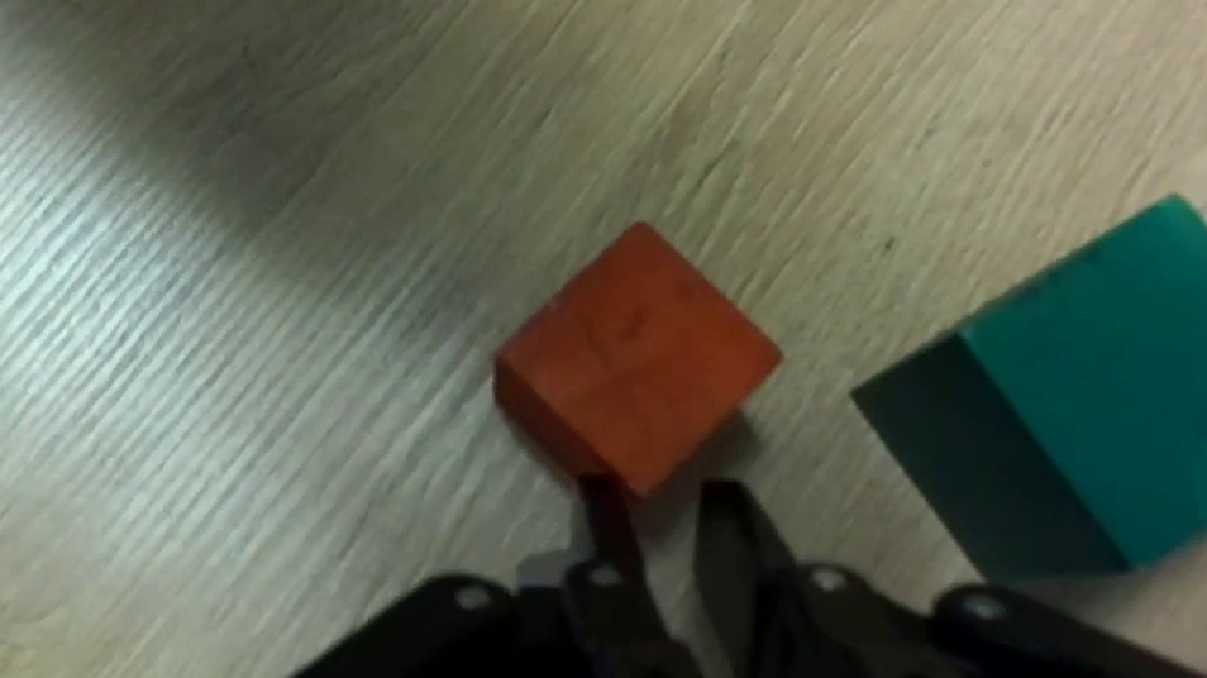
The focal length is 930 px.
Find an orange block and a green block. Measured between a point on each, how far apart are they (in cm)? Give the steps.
Orange block: pixel (635, 364), depth ≈ 16.9 cm
Green block: pixel (1073, 421), depth ≈ 15.7 cm
Difference across the image ≈ 7.2 cm
Depth difference = 16.9 - 15.7 = 1.2 cm
Straight-line distance = √(difference across the image² + depth difference²) = √(7.2² + 1.2²) = 7.3 cm
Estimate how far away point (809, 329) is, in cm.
21.2
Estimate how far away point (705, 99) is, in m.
0.22
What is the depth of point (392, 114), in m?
0.22
